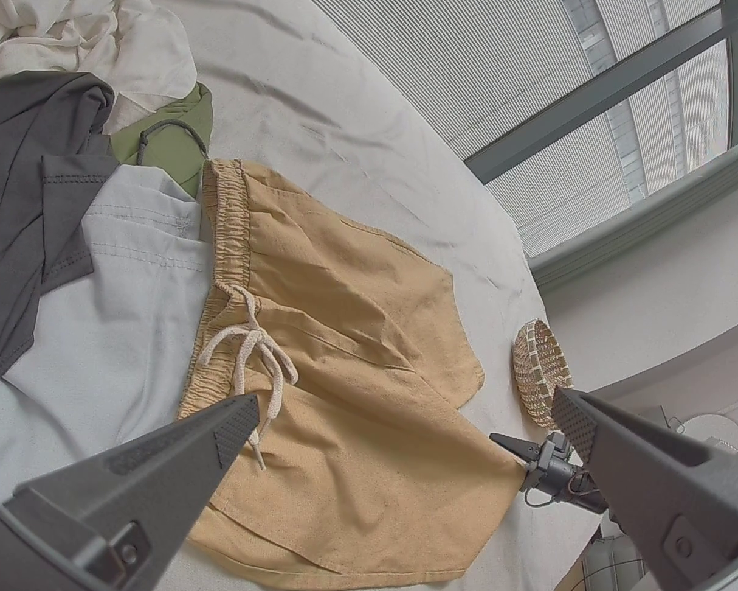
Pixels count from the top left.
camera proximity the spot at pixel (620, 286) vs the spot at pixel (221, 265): spot at pixel (221, 265)
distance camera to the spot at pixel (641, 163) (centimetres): 127
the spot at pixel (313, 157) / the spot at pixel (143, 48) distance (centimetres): 27
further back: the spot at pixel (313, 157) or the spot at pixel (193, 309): spot at pixel (313, 157)
